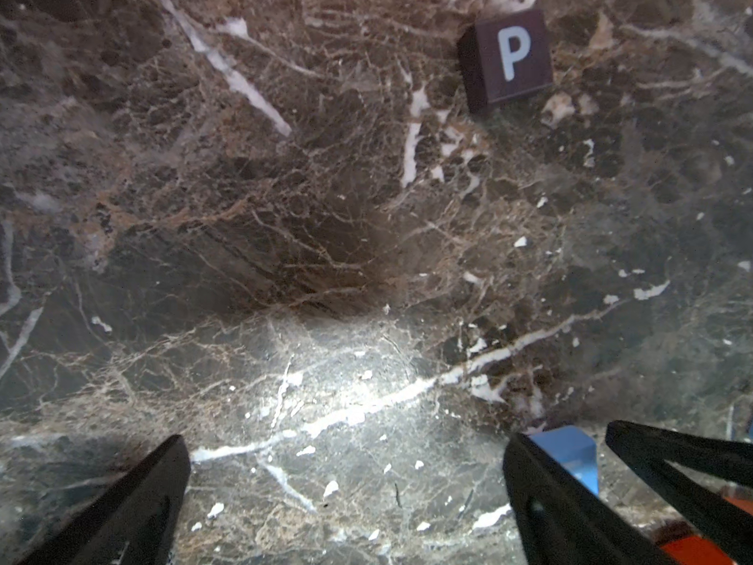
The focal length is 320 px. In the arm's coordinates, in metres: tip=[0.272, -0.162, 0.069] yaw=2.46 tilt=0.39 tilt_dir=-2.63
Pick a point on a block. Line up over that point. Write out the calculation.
Block: at (504, 51)
Where the gripper would land: (327, 372)
Offset right in the image ≈ 0.069 m
Offset up in the image ≈ 0.127 m
Image right, in the arm's axes = (cos(yaw), sin(yaw)) = (cos(2.46), sin(2.46)) = (-0.777, 0.630)
Image up, in the arm's axes = (-sin(yaw), cos(yaw)) = (-0.630, -0.777)
Move = offset right × image right + offset up × image up = 0.069 × (-0.777, 0.630) + 0.127 × (-0.630, -0.777) = (-0.134, -0.055) m
New position = tip + move = (0.272, -0.162) + (-0.134, -0.055) = (0.138, -0.217) m
Distance to move = √((-0.134)² + (-0.055)²) = 0.145 m
Lined up to begin with (within 0.02 m)? 0.145 ≥ 0.02, so no
